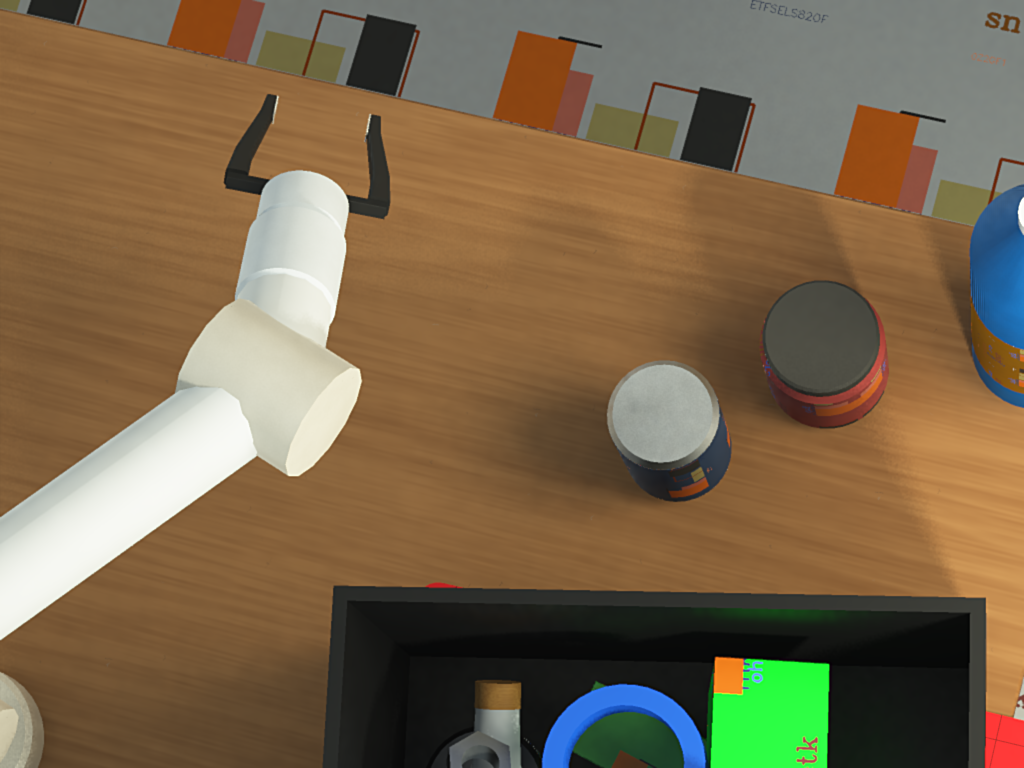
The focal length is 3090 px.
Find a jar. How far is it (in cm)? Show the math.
Position in the image: (824, 354)
Edge pixels: (763, 366), (885, 342)
Size in the image = sqrt((885 - 763)^2 + (366 - 342)^2) = 124 px
Physical size ≈ 8.2 cm
Distance from the camera = focal length * physical size / size in the image = 3090 * 8.2 / 124 = 204.3 cm
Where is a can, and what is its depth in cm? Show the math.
Position in the image: (670, 430)
Edge pixels: (621, 455), (719, 406)
Size in the image = sqrt((719 - 621)^2 + (455 - 406)^2) = 110 px
Physical size ≈ 7.1 cm
Distance from the camera = focal length * physical size / size in the image = 3090 * 7.1 / 110 = 199.4 cm
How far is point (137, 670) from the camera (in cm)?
215.4
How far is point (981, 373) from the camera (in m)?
2.098
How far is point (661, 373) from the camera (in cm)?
203.6
